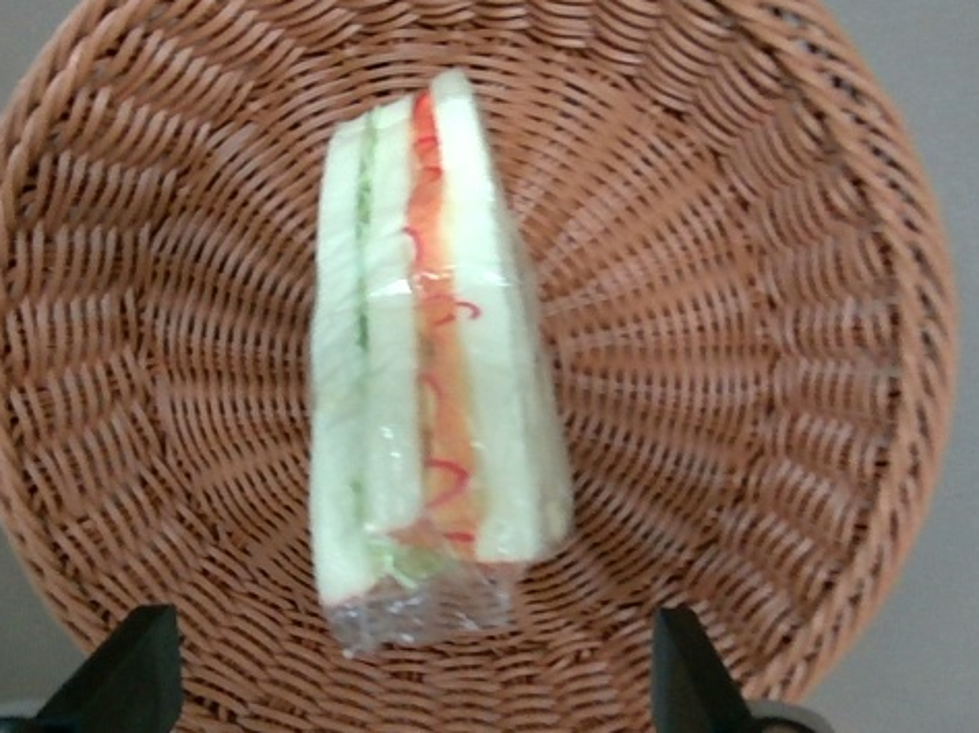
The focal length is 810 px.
Q: Tell me which is closer to the gripper: the sandwich at (425, 353) or the basket at (746, 373). Reply in plain English.
A: Between the sandwich at (425, 353) and the basket at (746, 373), my fingertips are closest to the sandwich.
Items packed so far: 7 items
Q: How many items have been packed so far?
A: So far, 7 items have been packed.
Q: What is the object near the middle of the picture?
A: A wrapped sandwich
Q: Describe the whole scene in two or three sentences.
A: A sandwich with white bread and red, orange and green layers lies in clear wrapping inside a round, brown woven basket. The basket rests on a plain grey surface. Two dark gripper fingers are visible at the bottom edge of the picture.
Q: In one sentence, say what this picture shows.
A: The picture shows a wrapped sandwich lying in a round woven basket, seen from above.
